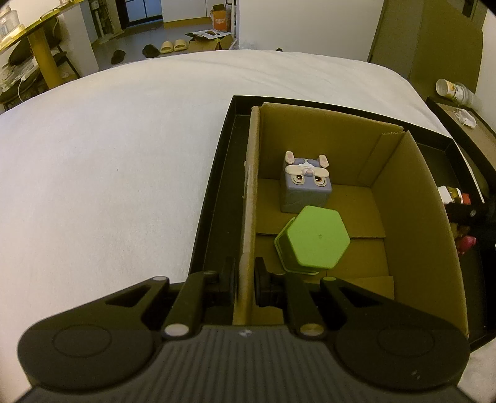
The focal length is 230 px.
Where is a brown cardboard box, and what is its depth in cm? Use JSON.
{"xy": [412, 192], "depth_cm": 17.3}
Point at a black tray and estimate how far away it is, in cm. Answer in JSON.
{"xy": [214, 198], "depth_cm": 24.0}
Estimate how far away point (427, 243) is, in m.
0.150
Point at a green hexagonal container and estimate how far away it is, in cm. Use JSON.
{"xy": [316, 238], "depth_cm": 16.2}
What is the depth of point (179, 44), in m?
1.383
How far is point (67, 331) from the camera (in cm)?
4.5
